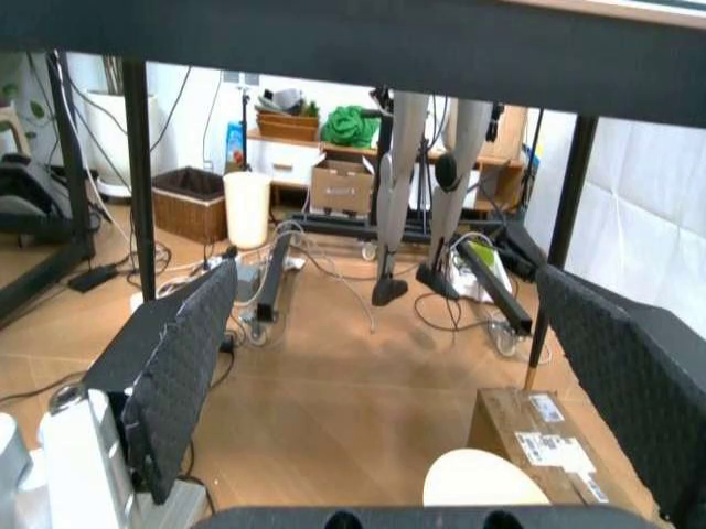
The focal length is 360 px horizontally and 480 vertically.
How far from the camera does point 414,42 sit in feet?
0.650

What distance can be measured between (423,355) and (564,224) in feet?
1.994

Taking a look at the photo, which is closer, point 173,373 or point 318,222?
point 173,373

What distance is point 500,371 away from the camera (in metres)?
1.352

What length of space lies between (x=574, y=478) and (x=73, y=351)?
1.467 m

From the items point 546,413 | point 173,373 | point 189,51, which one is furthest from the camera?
point 546,413

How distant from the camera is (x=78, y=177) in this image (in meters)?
1.574

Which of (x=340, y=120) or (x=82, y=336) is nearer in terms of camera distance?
(x=82, y=336)

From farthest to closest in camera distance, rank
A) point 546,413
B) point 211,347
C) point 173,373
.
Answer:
1. point 546,413
2. point 211,347
3. point 173,373

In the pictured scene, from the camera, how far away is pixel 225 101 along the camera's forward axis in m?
2.509

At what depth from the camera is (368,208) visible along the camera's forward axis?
2162 mm

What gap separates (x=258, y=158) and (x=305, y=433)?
1.612 meters

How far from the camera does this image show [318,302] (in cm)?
160.5

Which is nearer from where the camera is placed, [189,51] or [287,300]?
[189,51]

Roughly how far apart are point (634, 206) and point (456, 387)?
3.559ft

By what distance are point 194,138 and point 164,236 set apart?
83.6 cm

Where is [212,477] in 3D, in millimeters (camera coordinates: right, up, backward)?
(-347, -399, -889)

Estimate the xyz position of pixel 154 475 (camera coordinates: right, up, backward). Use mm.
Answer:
(-41, -33, -75)

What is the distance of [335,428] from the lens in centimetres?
105.8

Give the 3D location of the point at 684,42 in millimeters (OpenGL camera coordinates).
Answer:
(188, 94, -201)

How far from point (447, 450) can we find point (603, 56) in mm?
977

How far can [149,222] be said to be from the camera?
37.72 inches

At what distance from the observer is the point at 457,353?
4.650 ft
